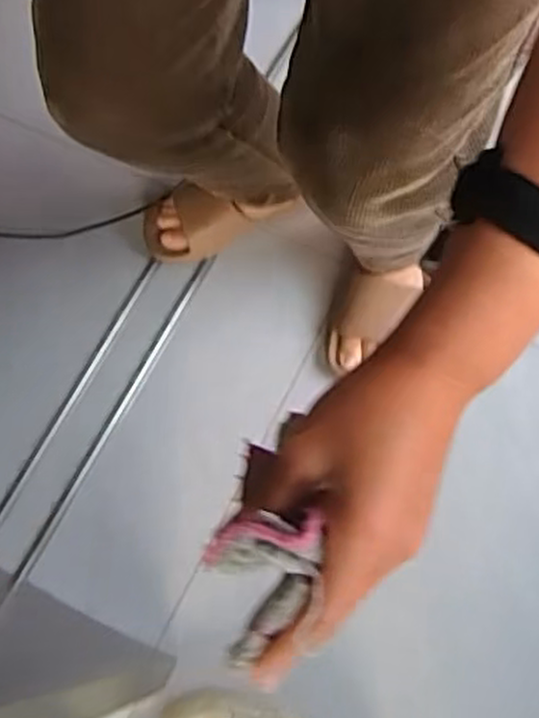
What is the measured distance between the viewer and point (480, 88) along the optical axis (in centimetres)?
44.0

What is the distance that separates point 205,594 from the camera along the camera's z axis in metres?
0.847

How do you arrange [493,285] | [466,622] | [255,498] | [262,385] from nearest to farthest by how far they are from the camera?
1. [493,285]
2. [255,498]
3. [466,622]
4. [262,385]

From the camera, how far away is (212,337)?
944 millimetres

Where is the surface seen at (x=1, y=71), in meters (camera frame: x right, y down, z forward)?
(-0.434, -0.471, 1.260)

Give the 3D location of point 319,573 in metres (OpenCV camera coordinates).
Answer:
(0.021, 0.085, 0.311)

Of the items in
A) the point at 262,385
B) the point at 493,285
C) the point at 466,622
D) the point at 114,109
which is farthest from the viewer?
the point at 262,385

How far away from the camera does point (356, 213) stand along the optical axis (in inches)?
19.58

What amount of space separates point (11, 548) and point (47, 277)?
32.0 cm

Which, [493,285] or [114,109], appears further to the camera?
[114,109]

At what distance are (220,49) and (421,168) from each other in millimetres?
187

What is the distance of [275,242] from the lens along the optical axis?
975 millimetres

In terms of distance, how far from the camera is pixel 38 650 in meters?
0.859

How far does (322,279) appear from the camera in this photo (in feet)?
3.140

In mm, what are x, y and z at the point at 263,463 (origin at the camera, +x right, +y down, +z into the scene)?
(-2, 46, 347)

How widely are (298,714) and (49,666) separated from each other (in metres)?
0.270

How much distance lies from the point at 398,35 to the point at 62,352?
654 millimetres

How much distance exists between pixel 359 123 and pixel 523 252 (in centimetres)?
18.7

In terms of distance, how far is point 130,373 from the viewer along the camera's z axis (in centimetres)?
93.9

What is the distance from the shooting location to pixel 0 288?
3.204 ft

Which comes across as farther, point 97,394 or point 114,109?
point 97,394

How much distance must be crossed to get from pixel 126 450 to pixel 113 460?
0.060 feet

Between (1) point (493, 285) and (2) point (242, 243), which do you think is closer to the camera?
(1) point (493, 285)
